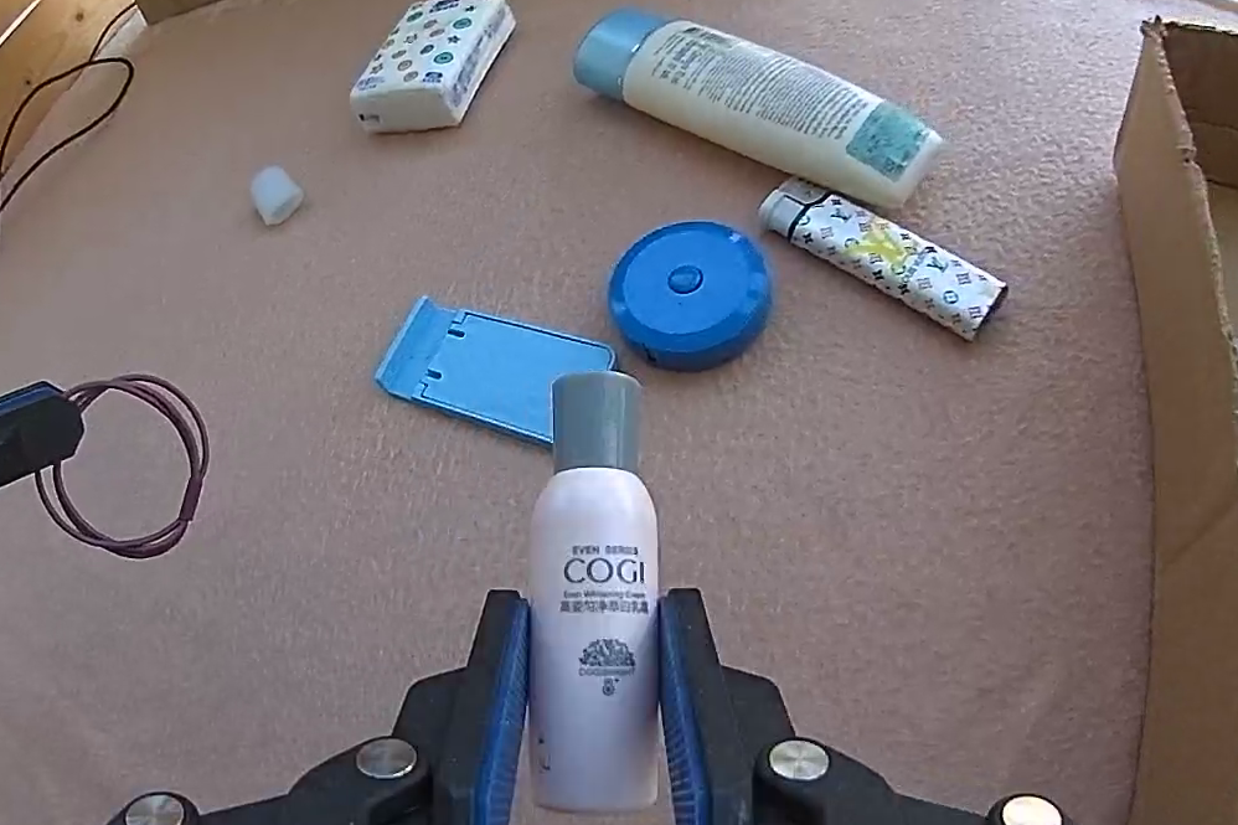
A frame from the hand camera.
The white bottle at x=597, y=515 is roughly 0.8 in across.
